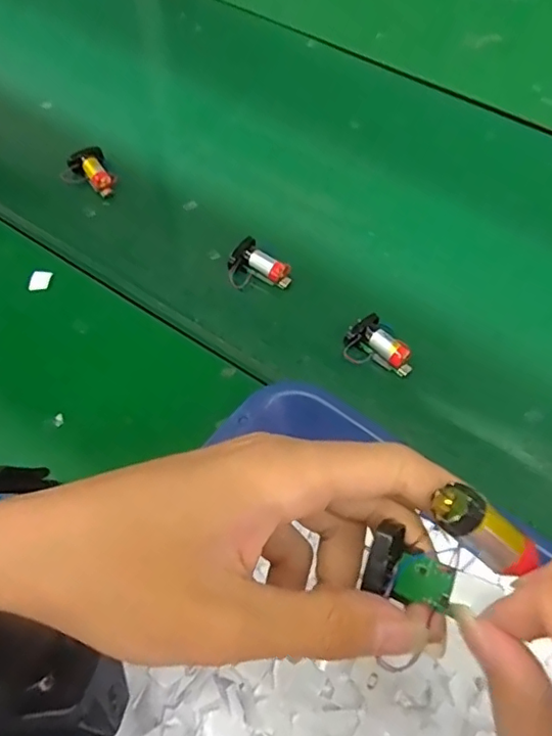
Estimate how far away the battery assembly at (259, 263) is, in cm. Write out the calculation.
Edge pixels: (227, 267), (290, 267)
Real size ≈ 5.2 cm
Apparent size = 290 - 227 = 63 px
Focal length ≈ 570 px
Depth = focal length * real size / apparent size = 570 * 5.2 / 63 = 47.0 cm
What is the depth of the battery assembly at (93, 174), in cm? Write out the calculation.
Edge pixels: (81, 149), (105, 198)
Real size ≈ 5.0 cm
Apparent size = sqrt((105 - 81)^2 + (198 - 149)^2) = 55 px
Depth = focal length * real size / apparent size = 570 * 5.0 / 55 = 51.8 cm
